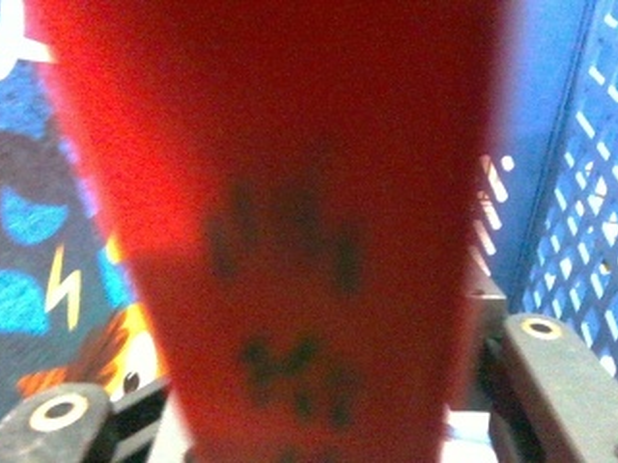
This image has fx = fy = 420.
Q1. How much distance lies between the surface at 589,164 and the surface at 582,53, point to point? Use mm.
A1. Roughly 52 millimetres in a straight line.

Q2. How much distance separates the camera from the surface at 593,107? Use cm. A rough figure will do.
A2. Maybe 15 centimetres.

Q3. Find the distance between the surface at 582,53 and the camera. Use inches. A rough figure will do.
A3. Roughly 7 inches from the viewpoint.

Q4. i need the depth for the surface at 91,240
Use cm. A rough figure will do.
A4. Looks like 12 centimetres.

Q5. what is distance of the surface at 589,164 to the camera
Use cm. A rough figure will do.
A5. Depth: 15 centimetres.

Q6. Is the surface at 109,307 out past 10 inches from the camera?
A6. No

